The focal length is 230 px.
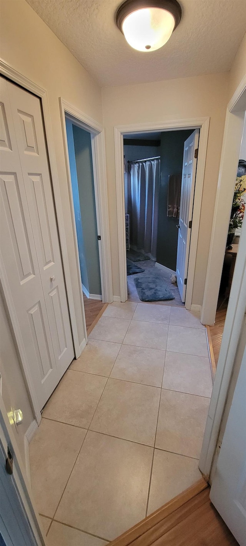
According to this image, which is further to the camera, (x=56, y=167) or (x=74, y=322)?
(x=74, y=322)

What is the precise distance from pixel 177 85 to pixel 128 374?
102 inches

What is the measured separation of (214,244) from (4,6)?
2039 millimetres

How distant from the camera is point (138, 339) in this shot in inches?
89.4

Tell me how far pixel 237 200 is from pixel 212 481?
2497mm

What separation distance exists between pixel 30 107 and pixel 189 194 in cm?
179

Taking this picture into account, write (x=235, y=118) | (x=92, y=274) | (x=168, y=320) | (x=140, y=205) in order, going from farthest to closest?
(x=140, y=205)
(x=92, y=274)
(x=168, y=320)
(x=235, y=118)

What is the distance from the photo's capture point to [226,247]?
269 centimetres

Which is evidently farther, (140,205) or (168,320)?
(140,205)

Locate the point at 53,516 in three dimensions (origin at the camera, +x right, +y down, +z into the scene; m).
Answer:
(-0.34, 1.18, 1.09)

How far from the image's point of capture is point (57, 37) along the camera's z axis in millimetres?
1433

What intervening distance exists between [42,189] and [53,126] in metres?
0.45

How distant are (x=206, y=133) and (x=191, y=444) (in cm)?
248

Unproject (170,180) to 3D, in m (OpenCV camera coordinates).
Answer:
(0.76, -1.47, 3.55)

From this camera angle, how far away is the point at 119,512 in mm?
1101

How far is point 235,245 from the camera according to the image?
3.01m

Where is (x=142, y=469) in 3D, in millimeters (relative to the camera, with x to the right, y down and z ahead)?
(107, 1105, 1265)

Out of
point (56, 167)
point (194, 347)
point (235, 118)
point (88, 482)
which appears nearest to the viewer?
point (88, 482)

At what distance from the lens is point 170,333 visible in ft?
7.69

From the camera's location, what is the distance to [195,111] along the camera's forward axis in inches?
81.5

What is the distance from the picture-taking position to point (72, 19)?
1.29 m

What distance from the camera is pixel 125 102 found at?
2.19m
